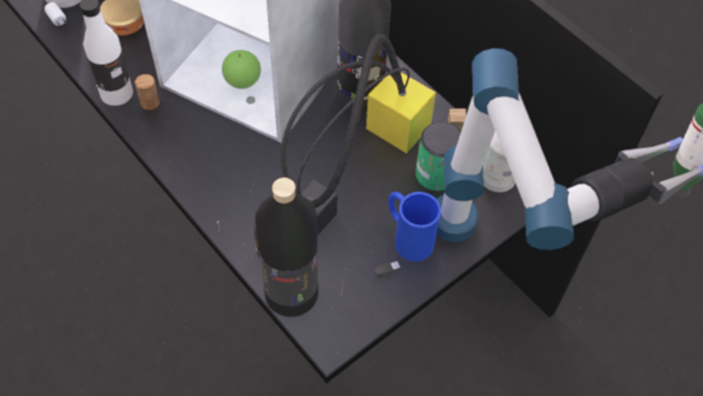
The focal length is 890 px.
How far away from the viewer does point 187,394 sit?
209.8cm

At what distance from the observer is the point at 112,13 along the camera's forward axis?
5.689ft

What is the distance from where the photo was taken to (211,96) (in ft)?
5.45

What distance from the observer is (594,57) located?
157.0 centimetres

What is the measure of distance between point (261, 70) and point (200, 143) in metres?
0.20

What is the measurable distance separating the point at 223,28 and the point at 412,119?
1.527ft

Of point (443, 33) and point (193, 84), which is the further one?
point (443, 33)

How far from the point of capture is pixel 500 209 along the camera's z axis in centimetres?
155.1

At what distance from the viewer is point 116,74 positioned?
1.59 meters

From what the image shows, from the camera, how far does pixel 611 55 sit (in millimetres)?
1554

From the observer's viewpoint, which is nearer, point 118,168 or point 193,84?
point 193,84

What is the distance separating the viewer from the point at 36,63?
263.9cm

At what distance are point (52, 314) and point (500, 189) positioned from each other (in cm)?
122.5

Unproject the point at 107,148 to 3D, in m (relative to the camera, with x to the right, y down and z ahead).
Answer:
(-0.680, -0.137, 2.477)

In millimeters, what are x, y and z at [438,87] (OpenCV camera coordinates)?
(201, -254, 2048)

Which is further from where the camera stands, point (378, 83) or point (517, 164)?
point (378, 83)

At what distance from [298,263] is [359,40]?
0.42m
